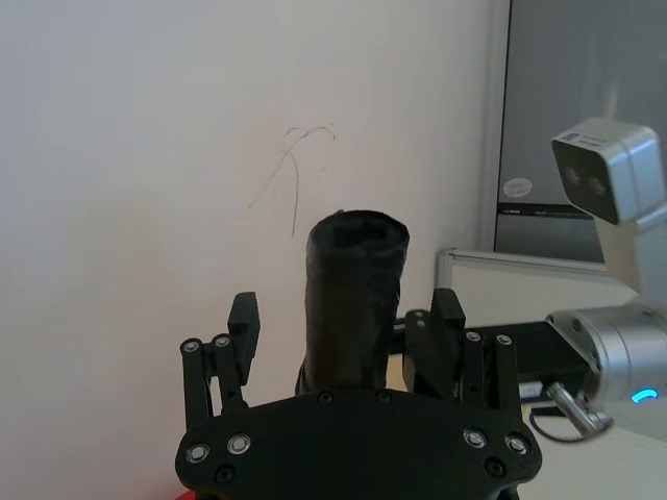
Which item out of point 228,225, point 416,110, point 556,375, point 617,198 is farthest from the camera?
point 416,110

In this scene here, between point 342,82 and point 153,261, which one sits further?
point 342,82

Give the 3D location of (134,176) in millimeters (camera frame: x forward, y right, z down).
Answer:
(357, -173, -66)

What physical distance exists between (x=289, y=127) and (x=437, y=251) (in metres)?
0.495

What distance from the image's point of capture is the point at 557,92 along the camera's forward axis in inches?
35.49

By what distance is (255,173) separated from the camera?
0.460 metres

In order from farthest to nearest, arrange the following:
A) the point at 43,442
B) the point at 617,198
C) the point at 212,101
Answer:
1. the point at 212,101
2. the point at 43,442
3. the point at 617,198

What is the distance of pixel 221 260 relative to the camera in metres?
0.447

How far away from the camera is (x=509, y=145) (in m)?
0.972

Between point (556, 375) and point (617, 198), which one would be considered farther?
point (556, 375)

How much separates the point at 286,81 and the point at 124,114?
7.71 inches

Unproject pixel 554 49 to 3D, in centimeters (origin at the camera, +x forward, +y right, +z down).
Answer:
(89.2, 48.8, -44.4)

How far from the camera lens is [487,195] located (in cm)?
101.1

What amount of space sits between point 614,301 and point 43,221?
2.698 feet

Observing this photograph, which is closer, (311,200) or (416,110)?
(311,200)

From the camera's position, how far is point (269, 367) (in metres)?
0.540

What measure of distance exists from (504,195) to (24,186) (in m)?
0.954

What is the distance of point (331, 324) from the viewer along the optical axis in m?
0.155

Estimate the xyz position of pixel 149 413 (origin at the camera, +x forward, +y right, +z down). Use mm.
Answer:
(403, -181, 160)

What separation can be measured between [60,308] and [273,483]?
0.301 metres

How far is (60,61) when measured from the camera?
301mm

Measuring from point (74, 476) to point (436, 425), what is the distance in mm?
370

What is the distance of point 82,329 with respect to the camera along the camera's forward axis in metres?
0.342
